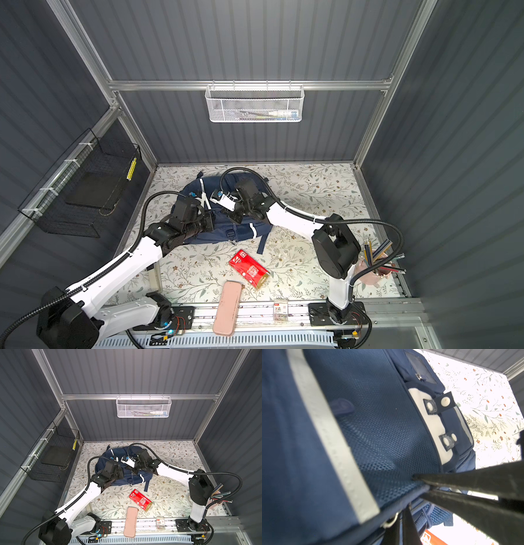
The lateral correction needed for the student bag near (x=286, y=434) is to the left.
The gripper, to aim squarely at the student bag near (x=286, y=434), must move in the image up.
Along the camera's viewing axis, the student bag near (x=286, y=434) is 2.1 inches out.
